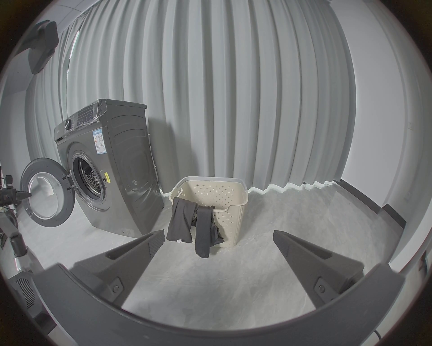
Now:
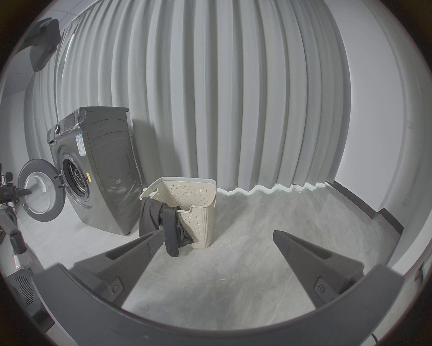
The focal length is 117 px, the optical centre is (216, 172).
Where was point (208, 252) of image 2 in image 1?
[235, 250]
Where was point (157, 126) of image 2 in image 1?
[175, 126]
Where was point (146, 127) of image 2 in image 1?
[163, 126]
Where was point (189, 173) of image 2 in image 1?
[207, 173]
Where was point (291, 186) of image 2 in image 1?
[301, 184]
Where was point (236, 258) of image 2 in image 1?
[263, 254]
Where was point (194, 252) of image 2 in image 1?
[221, 252]
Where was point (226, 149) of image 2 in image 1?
[243, 149]
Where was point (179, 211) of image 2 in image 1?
[214, 211]
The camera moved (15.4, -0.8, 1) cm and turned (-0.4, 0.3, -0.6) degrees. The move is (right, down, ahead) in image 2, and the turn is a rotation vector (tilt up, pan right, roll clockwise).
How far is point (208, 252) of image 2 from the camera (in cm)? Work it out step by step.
In image 1: (235, 250)
Lens distortion: too large to triangulate
Estimated depth ≈ 59.9 cm
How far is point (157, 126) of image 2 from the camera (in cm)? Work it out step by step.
In image 1: (175, 126)
Lens distortion: too large to triangulate
Estimated depth ≈ 85.5 cm
